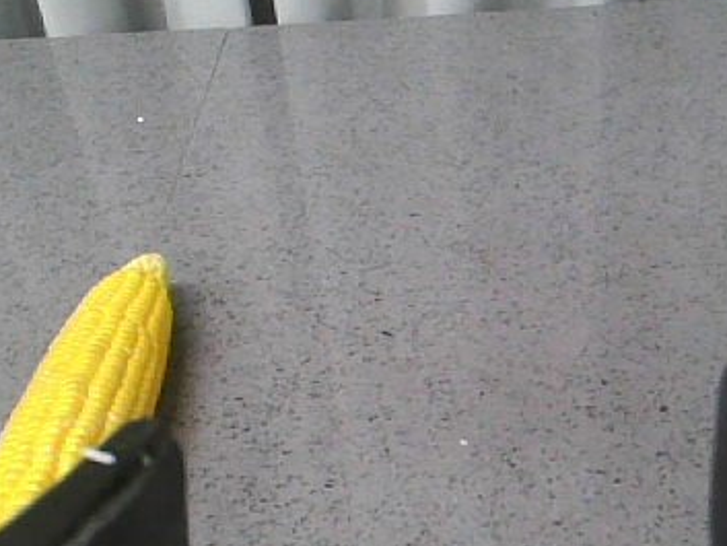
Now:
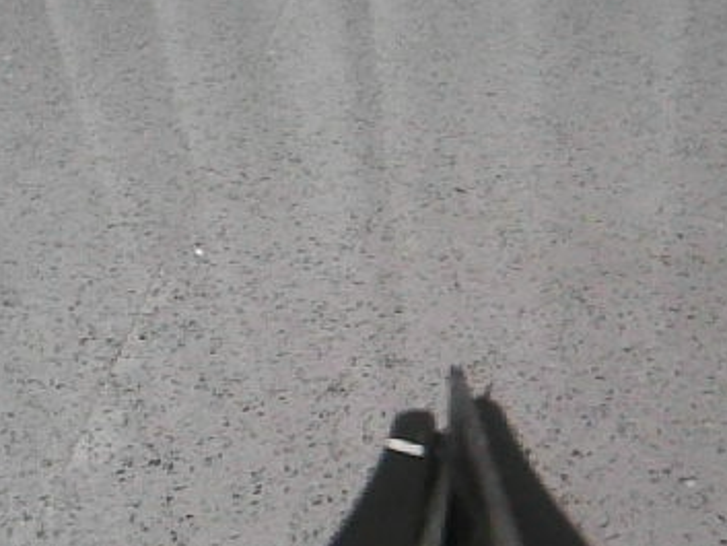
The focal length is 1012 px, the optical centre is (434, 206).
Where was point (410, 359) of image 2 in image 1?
[343, 544]
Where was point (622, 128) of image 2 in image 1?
[544, 253]
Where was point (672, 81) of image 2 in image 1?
[590, 195]
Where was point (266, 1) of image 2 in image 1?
[182, 103]
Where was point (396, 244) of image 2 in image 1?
[324, 402]
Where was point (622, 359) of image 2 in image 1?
[553, 534]
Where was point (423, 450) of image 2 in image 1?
on the gripper
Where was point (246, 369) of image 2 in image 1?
out of view
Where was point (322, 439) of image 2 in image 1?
out of view
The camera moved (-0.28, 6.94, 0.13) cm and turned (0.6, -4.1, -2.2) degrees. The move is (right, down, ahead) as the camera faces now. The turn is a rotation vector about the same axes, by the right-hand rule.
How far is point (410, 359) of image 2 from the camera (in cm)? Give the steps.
In image 1: (343, 544)
Lens distortion: small
Corrected for the turn = (343, 544) rotated by (-0.6, 4.1, 2.2) degrees = (402, 552)
Disparity in y = 552 − 359 = 193 px
Pixels from centre = 552 − 206 = 346 px
Depth = (focal length × move down − pixels from centre × move ahead) ÷ disparity = (1012 × 6.94 − 346 × 0.13) ÷ 193 = (7023.28 − 44.98) ÷ 193 = 6978.3 ÷ 193 = 36.2 cm
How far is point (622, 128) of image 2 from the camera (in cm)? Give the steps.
In image 1: (544, 253)
Lens distortion: small
Corrected for the turn = (544, 253) rotated by (-0.6, 4.1, 2.2) degrees = (616, 270)
Disparity in y = 270 − 128 = 142 px
Pixels from centre = 270 − 206 = 64 px
Depth = (focal length × move down − pixels from centre × move ahead) ÷ disparity = (1012 × 6.94 − 64 × 0.13) ÷ 142 = (7023.28 − 8.32) ÷ 142 = 7014.96 ÷ 142 = 49.4 cm
